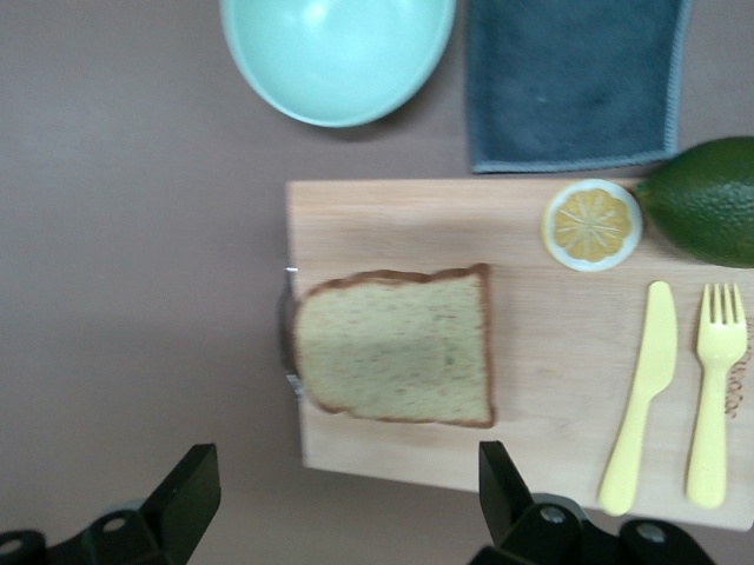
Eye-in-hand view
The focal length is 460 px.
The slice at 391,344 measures 14.2 cm across.
